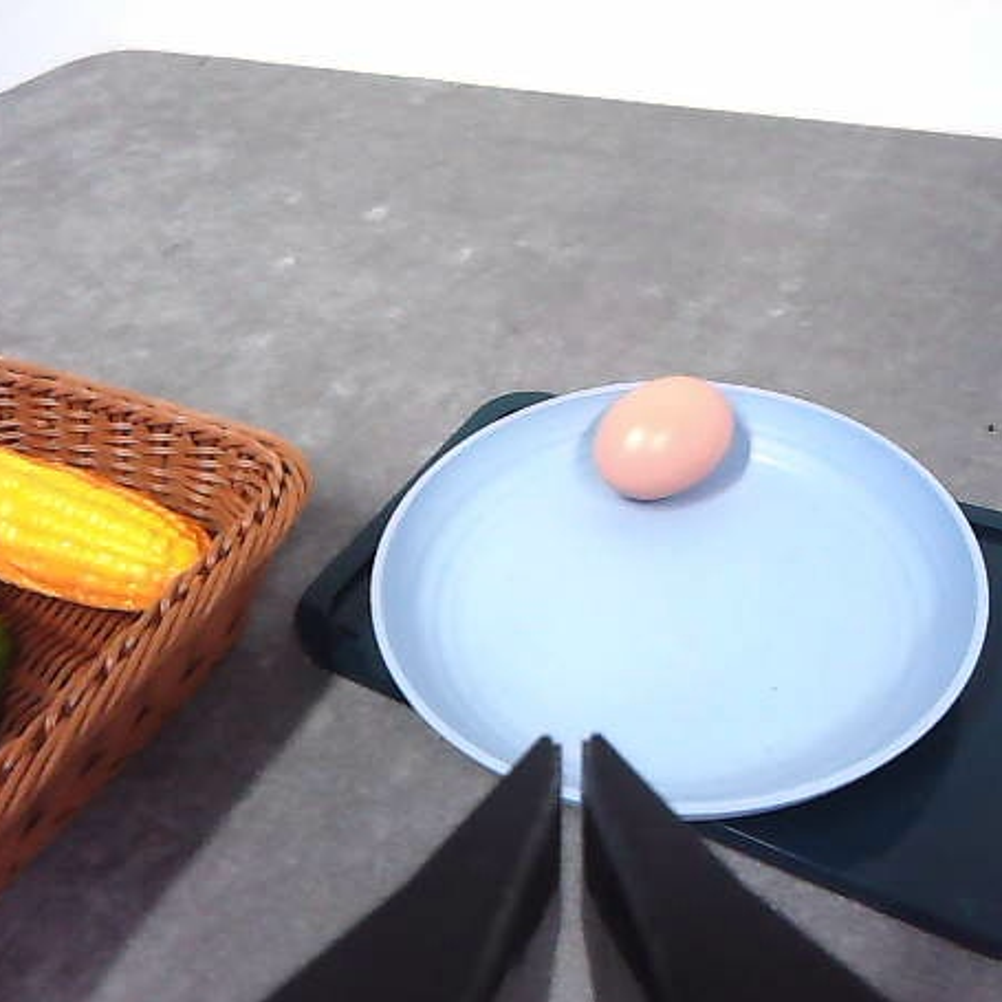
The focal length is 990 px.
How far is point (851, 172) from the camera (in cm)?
59.3
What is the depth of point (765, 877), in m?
0.280
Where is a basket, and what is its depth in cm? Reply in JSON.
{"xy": [100, 677], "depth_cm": 27.3}
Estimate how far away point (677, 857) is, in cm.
9.0
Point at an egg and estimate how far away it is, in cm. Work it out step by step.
Location: (663, 439)
Edge pixels: (598, 470), (727, 406)
Span in pixels = √((727 − 598)² + (470 − 406)²) = 144 px
Physical span ≈ 5.4 cm
Depth = focal length × physical span / span in pixels = 990 × 5.4 / 144 = 37.1 cm
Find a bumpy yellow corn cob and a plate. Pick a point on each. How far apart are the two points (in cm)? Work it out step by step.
Bumpy yellow corn cob: at (56, 529), depth ≈ 33.6 cm
Plate: at (760, 628), depth ≈ 33.4 cm
Gap across the image ≈ 23.9 cm
Depth gap = 33.6 − 33.4 = 0.2 cm
Straight-line distance = √(gap across the image² + depth gap²) = √(23.9² + 0.2²) = 23.9 cm
